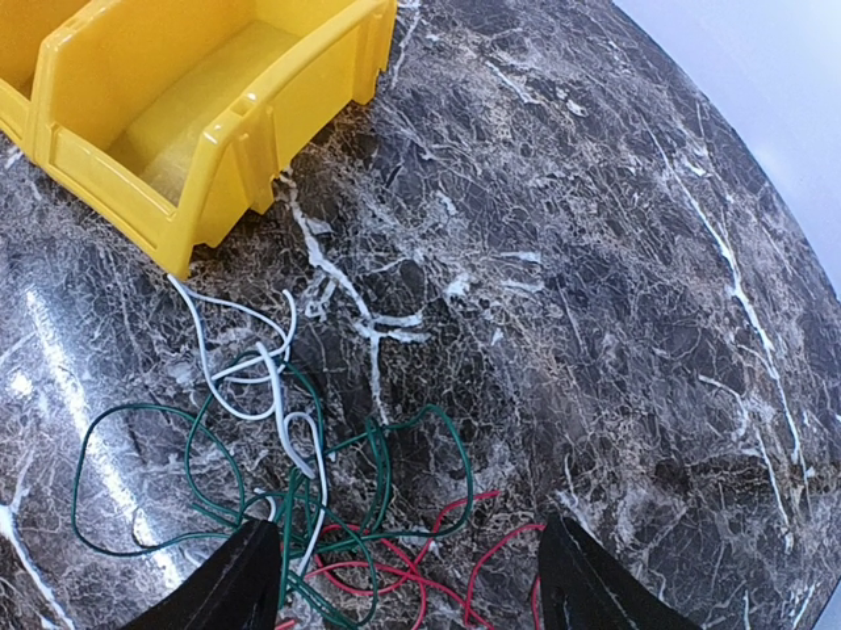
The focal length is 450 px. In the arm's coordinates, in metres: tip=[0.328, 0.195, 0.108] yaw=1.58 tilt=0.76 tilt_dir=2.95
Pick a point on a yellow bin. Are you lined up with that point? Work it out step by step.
Yellow bin: pixel (162, 108)
Where the gripper would land if lowered vertically: (368, 498)
Offset right in the image ~ -0.128 m
Offset up in the image ~ 0.201 m
Image right, in the arm's axes = (cos(yaw), sin(yaw)) = (cos(1.58), sin(1.58)) = (-0.009, 1.000)
Image up, in the arm's axes = (-sin(yaw), cos(yaw)) = (-1.000, -0.009)
Move = offset right * image right + offset up * image up = -0.128 * (-0.009, 1.000) + 0.201 * (-1.000, -0.009) = (-0.200, -0.130) m
Target = tip + move = (0.328, 0.195) + (-0.200, -0.130) = (0.128, 0.065) m
Length of the move = sqrt((-0.200)**2 + (-0.130)**2) = 0.239 m
Lined up (within 0.02 m)? 0.239 >= 0.02, so no
